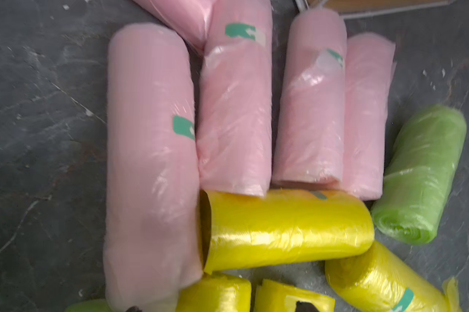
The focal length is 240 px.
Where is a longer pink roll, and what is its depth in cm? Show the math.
Location: (309, 150)
Endpoints: (306, 185), (325, 8)
Size in the image = √((325 − 306)² + (185 − 8)²) = 178 px
True size ≈ 13.8 cm
Distance from the camera = focal length × true size ÷ size in the image = 240 × 13.8 ÷ 178 = 18.6 cm
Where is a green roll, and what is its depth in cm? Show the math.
Location: (418, 177)
Endpoints: (398, 240), (441, 105)
Size in the image = √((441 − 398)² + (240 − 105)²) = 142 px
True size ≈ 13.8 cm
Distance from the camera = focal length × true size ÷ size in the image = 240 × 13.8 ÷ 142 = 23.3 cm
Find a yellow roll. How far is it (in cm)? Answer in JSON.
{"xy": [287, 227], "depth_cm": 14.9}
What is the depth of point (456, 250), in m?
0.30
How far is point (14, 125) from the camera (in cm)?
14.2
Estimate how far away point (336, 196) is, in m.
0.18
